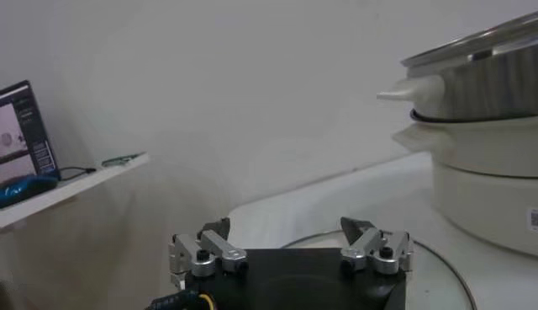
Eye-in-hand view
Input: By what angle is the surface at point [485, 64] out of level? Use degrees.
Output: Around 89 deg.
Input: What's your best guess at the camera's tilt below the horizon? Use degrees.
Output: Around 10 deg.
